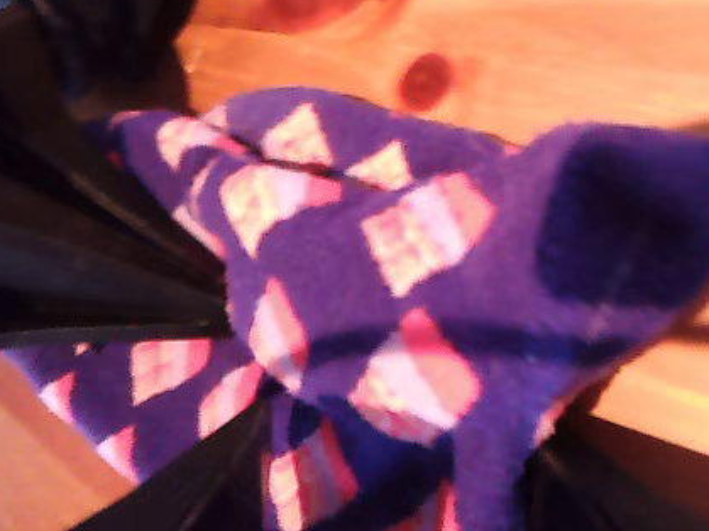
the spot at (378, 185) z-depth (mm) ... 142
the sock at (386, 244) z-depth (mm) ... 120
the spot at (34, 122) z-depth (mm) ... 169
the spot at (246, 496) z-depth (mm) ... 113
